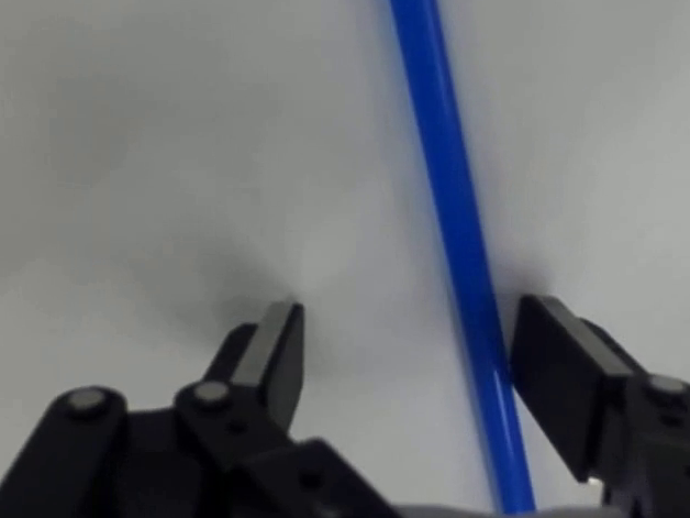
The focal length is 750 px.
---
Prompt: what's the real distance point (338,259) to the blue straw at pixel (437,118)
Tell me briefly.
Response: I'd say 3.5 centimetres.

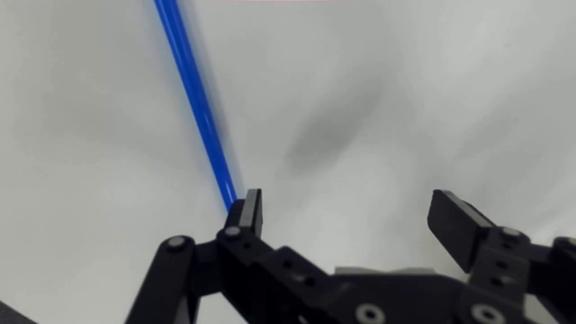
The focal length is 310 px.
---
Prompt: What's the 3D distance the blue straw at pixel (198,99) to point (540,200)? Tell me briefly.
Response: My estimate is 26.7 centimetres.

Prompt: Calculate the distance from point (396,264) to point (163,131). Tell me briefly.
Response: They're about 21.2 centimetres apart.

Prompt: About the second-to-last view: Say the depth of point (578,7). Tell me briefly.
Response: 14.5 centimetres from the camera.

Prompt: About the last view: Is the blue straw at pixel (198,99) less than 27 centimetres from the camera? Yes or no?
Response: Yes

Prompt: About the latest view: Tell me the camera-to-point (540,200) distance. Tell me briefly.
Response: 24.2 centimetres from the camera.

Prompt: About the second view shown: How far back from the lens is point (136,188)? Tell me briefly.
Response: It's roughly 17.1 centimetres from the lens.

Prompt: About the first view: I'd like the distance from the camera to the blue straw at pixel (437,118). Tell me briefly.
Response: Roughly 14.7 centimetres from the viewpoint.

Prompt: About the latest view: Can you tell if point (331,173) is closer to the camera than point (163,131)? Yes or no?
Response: No

